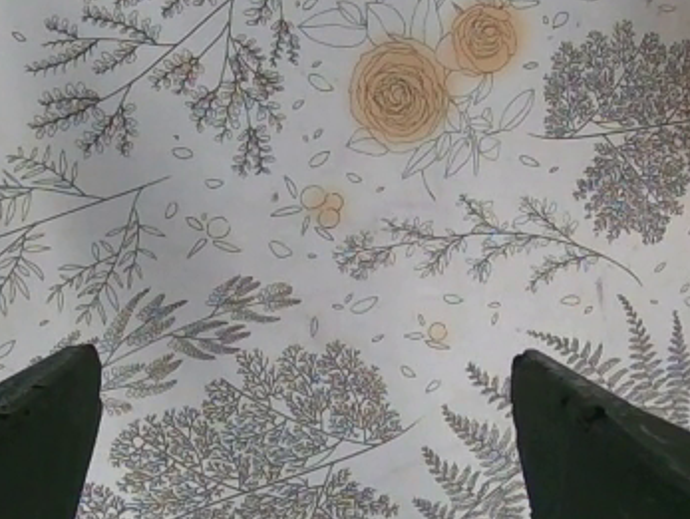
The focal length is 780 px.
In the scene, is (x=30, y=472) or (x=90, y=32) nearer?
(x=30, y=472)

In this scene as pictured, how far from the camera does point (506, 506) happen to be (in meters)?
0.32

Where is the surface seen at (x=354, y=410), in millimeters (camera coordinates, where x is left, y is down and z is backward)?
(-4, 58, -298)

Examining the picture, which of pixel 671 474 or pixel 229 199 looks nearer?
pixel 671 474

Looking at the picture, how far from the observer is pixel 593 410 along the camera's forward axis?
0.11 metres

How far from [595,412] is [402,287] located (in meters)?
0.19

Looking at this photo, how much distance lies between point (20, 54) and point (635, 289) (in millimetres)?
254

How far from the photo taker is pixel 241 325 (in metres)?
0.28

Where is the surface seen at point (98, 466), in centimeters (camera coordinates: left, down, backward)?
(8.9, 7.4, -27.3)

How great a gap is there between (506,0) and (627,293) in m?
0.13

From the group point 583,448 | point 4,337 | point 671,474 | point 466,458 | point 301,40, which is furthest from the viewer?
point 466,458

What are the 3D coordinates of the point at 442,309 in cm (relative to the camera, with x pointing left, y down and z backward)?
(-3.8, 1.9, -30.5)

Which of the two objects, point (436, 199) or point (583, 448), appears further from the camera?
point (436, 199)

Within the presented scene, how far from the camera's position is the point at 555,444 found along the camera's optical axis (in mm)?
123

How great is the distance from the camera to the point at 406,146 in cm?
29.6

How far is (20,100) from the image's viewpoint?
0.26 meters

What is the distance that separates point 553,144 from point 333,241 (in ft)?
0.32

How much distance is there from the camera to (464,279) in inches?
12.07

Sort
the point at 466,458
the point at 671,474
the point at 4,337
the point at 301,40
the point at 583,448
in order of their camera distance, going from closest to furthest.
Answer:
the point at 671,474 < the point at 583,448 < the point at 4,337 < the point at 301,40 < the point at 466,458

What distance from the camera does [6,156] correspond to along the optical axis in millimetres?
258

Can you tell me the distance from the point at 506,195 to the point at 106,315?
0.16m

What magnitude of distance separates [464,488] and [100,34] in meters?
0.22

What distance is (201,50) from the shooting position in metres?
0.27
